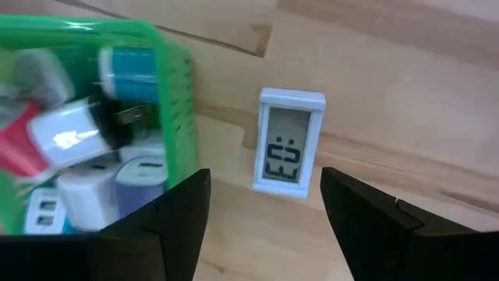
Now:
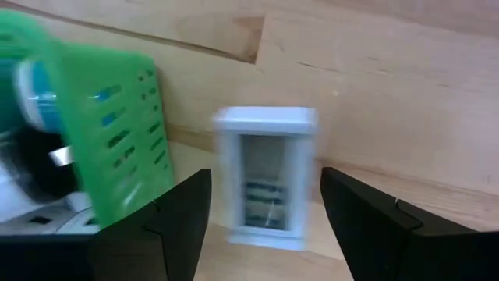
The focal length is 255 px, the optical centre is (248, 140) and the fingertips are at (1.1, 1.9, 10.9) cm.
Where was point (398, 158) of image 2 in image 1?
[362, 130]
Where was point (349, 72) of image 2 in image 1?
[327, 66]
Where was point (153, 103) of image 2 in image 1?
[187, 83]
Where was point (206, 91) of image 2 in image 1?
[226, 76]
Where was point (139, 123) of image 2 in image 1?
[181, 97]
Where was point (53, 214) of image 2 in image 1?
[107, 163]
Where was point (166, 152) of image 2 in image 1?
[194, 120]
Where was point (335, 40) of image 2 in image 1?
[318, 44]
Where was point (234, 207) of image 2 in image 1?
[259, 162]
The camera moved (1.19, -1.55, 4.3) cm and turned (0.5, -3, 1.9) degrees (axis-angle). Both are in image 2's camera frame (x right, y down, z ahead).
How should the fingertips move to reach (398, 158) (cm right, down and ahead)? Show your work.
In image 1: (362, 130)
Lens distortion: small
Corrected for the turn = (362, 130) rotated by (-0.5, 3, -1.9) degrees = (378, 128)
Shift in y = 128 - 158 = -30 px
Pixels from centre = 128 - 140 = -12 px
Depth = (focal length × move down - pixels from centre × move ahead) / shift = (255 × (-1.55) - (-12) × 4.3) / (-30) = (-395.25 - (-51.6)) / (-30) = -343.65 / (-30) = 11.5 cm
Right of the camera = (x - centre x) × depth / focal length = (398 - 248) × 11.5 / 255 = 6.8 cm
Down from the camera = (y - centre y) × depth / focal length = (158 - 140) × 11.5 / 255 = 0.8 cm
From the fingertips = (right, down, depth) - fingertips = (6.8, 0.8, 11.5) - (1.1, 1.9, 10.9) = (5.7, -1.1, 0.6) cm
Between the fingers? no
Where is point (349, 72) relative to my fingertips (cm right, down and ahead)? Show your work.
In image 1: (327, 66)
Lens distortion: small
Corrected for the turn = (327, 66) rotated by (-0.5, 3, -1.9) degrees = (339, 64)
Shift in x = 339 - 349 = -10 px
Pixels from centre = 339 - 248 = 91 px
Depth = (focal length × move right - pixels from centre × move ahead) / shift = (255 × 1.19 - 91 × 4.3) / (-10) = (303.45 - 391.3) / (-10) = -87.85 / (-10) = 8.8 cm
Right of the camera = (x - centre x) × depth / focal length = (349 - 248) × 8.8 / 255 = 3.5 cm
Down from the camera = (y - centre y) × depth / focal length = (72 - 140) × 8.8 / 255 = -2.3 cm
From the fingertips = (right, down, depth) - fingertips = (3.5, -2.3, 8.8) - (1.1, 1.9, 10.9) = (2.4, -4.2, -2.1) cm
Between the fingers? no
